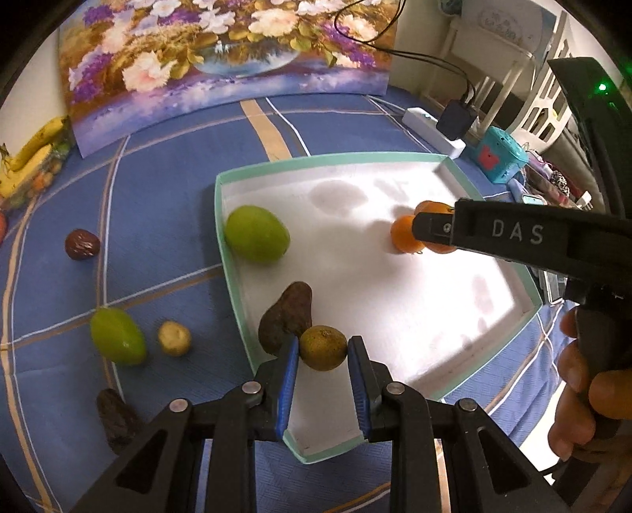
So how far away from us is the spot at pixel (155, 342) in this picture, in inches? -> 5.8 in
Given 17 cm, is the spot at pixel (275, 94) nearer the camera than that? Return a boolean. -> False
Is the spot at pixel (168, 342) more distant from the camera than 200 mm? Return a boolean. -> False
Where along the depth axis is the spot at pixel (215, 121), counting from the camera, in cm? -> 26.1 cm
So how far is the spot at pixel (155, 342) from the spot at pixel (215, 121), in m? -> 0.288 m
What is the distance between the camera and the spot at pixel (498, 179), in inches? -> 12.2 in
